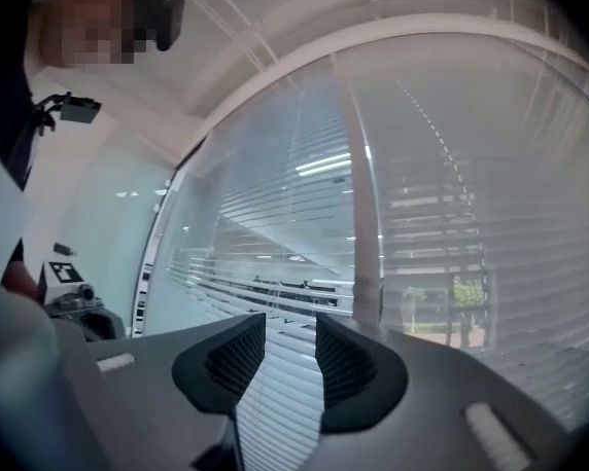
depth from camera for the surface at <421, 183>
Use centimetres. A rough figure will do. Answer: approx. 18 centimetres
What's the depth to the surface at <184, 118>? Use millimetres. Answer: approx. 1433 millimetres
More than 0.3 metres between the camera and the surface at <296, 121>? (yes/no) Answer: yes
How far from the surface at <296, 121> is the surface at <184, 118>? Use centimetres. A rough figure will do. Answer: approx. 203 centimetres
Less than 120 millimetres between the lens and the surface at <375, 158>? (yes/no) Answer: no
